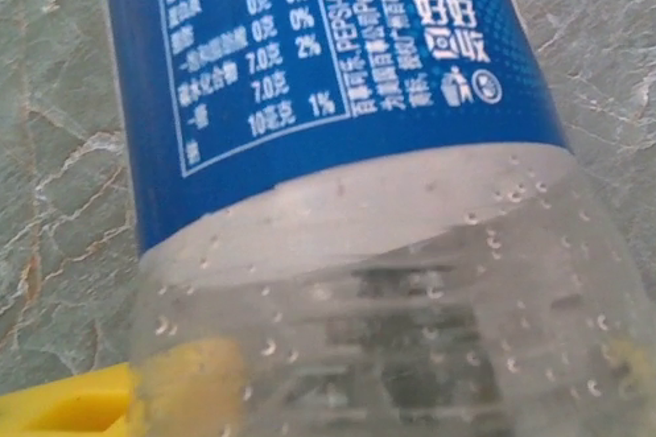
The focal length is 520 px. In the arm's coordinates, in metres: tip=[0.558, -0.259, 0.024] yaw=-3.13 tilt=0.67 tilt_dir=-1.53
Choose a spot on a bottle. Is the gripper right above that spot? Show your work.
Bottle: at (392, 300)
Going straight down, the gripper lands at: (409, 367)
Offset right in the image ≈ 0.000 m
Offset up in the image ≈ 0.012 m
Image right, in the arm's axes = (cos(yaw), sin(yaw)) = (cos(-3.13), sin(-3.13)) = (-1.000, -0.012)
Image up, in the arm's axes = (-sin(yaw), cos(yaw)) = (0.012, -1.000)
Move = offset right × image right + offset up × image up = 0.000 × (-1.000, -0.012) + 0.012 × (0.012, -1.000) = (0.000, -0.012) m
Target = tip + move = (0.558, -0.259) + (0.000, -0.012) = (0.558, -0.271) m
Length of the move = √(0.000² + (-0.012)²) = 0.012 m
Lined up (within 0.02 m)? 0.012 < 0.02, so yes
